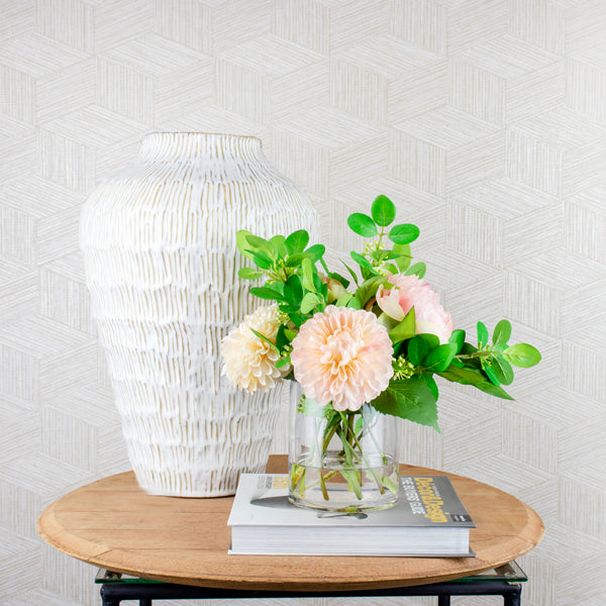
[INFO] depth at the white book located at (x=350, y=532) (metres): 1.21
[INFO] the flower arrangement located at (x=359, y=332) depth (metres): 1.18
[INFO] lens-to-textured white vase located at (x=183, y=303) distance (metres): 1.38
